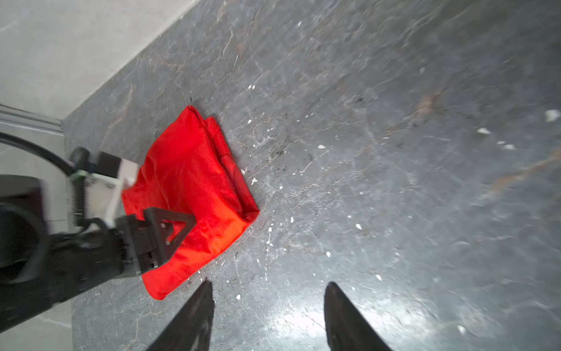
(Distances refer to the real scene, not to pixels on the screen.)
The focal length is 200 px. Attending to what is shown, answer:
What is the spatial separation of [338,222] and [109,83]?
2.010 feet

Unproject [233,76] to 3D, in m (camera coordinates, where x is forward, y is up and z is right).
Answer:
(0.337, 0.158, -0.081)

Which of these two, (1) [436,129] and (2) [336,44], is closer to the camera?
(1) [436,129]

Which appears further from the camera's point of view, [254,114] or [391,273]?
[254,114]

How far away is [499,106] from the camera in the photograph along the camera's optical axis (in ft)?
0.691

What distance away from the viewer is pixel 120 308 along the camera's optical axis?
40.7 cm

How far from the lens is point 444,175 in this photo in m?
0.222

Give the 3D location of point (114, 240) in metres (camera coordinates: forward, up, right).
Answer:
(0.214, -0.069, -0.187)

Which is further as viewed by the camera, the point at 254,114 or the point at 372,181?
the point at 254,114

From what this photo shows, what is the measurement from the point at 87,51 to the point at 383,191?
66.2 centimetres

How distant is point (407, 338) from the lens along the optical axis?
0.223 m

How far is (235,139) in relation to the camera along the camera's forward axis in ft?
1.078

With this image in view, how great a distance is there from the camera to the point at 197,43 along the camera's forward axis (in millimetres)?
373

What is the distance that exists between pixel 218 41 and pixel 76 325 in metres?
0.711

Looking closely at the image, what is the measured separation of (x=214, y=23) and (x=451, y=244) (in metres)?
0.465

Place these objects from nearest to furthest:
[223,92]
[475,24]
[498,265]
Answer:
[498,265], [475,24], [223,92]

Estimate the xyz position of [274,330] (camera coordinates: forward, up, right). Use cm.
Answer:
(27.9, -20.4, -0.9)

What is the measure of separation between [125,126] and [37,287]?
0.382m

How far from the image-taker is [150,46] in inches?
16.81

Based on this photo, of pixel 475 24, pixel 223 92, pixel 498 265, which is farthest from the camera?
pixel 223 92

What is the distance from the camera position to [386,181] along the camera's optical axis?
0.242 meters

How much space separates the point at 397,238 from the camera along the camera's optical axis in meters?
0.233

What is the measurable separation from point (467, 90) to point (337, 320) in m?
0.263
